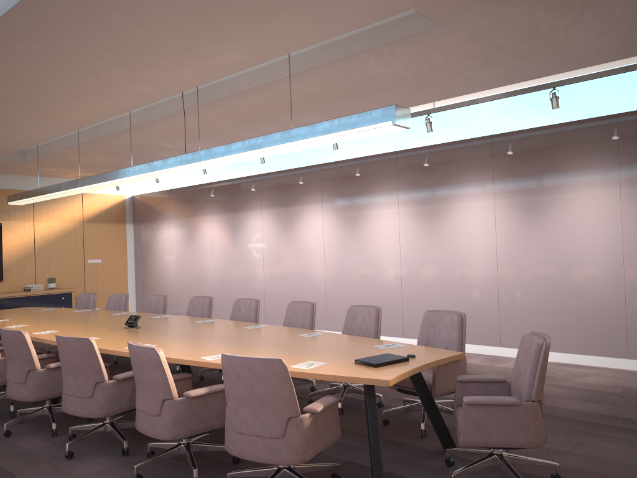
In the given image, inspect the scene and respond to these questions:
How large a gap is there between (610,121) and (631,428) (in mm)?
3744

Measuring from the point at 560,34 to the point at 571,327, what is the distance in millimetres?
4102

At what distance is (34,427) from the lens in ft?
16.9

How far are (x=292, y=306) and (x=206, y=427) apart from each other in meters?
2.75

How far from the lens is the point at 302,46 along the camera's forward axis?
416cm

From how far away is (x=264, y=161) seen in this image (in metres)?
8.76

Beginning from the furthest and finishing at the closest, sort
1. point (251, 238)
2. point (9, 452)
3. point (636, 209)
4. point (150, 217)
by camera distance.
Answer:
1. point (150, 217)
2. point (251, 238)
3. point (636, 209)
4. point (9, 452)

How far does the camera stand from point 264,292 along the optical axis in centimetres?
1063

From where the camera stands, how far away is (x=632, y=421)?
470 centimetres

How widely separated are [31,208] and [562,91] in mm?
10569

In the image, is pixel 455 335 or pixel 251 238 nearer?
pixel 455 335

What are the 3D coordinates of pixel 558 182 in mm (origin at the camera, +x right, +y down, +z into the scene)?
(3058, -716, 7017)

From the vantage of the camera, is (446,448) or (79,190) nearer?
(446,448)

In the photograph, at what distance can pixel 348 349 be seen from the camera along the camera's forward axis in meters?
4.43

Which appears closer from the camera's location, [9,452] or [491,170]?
[9,452]

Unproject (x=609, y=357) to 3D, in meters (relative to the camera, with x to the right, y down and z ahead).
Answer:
(3.51, 1.43, 6.66)

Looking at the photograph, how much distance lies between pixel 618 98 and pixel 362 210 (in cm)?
393

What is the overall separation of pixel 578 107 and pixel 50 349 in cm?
905

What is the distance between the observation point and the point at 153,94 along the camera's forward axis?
5.29 m

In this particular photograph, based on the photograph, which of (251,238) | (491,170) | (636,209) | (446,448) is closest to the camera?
(446,448)

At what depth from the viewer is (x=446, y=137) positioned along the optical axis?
841 centimetres

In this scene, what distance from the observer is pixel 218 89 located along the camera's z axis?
18.1 feet

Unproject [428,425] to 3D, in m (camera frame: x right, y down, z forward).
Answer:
(0.95, 1.62, 4.79)
